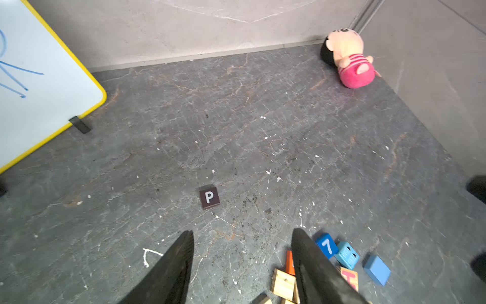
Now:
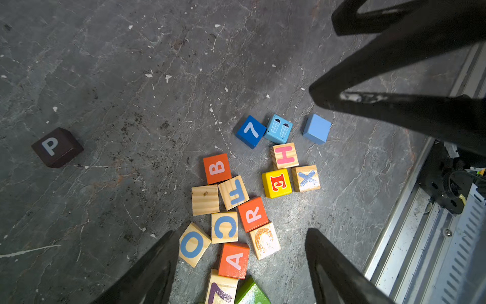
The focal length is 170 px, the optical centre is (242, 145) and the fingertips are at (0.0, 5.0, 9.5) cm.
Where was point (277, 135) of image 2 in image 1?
[346, 260]
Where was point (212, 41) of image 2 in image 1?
[311, 166]
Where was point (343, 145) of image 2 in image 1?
[397, 296]
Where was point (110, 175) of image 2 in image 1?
[228, 230]
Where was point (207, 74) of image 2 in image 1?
[303, 186]
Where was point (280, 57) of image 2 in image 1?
[355, 195]
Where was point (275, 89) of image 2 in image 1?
[347, 218]
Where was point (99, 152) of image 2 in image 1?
[226, 210]
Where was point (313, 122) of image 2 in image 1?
[376, 263]
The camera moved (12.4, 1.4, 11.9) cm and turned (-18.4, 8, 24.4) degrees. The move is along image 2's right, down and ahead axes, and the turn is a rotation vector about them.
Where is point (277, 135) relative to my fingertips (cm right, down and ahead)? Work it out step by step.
Match in image 1: (346, 260)
Lens distortion: small
Without the rotation = (346, 260) rotated by (18.4, -8, -24.4) degrees = (328, 151)
Disparity in x = 328 - 277 = 51 px
Pixels from centre = 328 - 242 = 86 px
Depth = (focal length * move right - pixels from centre * move ahead) / disparity = (170 * 12.4 - 86 * 11.9) / 51 = (2108 - 1023.4) / 51 = 1084.6 / 51 = 21.3 cm
Right of the camera = (x - centre x) * depth / focal length = (277 - 242) * 21.3 / 170 = 4.4 cm
Down from the camera = (y - centre y) * depth / focal length = (135 - 145) * 21.3 / 170 = -1.3 cm
Offset = (right, down, depth) - fingertips = (4.4, -1.3, 21.3) - (0.0, 5.0, 9.5) = (4.4, -6.3, 11.8) cm
Between the fingers? no
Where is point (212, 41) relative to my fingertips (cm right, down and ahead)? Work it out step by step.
Match in image 1: (311, 166)
Lens distortion: small
Without the rotation = (311, 166) rotated by (18.4, -8, -24.4) degrees = (278, 87)
Disparity in x = 278 - 212 = 66 px
Pixels from centre = 278 - 242 = 36 px
Depth = (focal length * move right - pixels from centre * move ahead) / disparity = (170 * 12.4 - 36 * 11.9) / 66 = (2108 - 428.4) / 66 = 1679.6 / 66 = 25.4 cm
Right of the camera ~ -4.5 cm
Down from the camera ~ -14.5 cm
Offset = (right, down, depth) - fingertips = (-4.5, -14.5, 25.4) - (0.0, 5.0, 9.5) = (-4.5, -19.5, 15.9) cm
Between the fingers? no
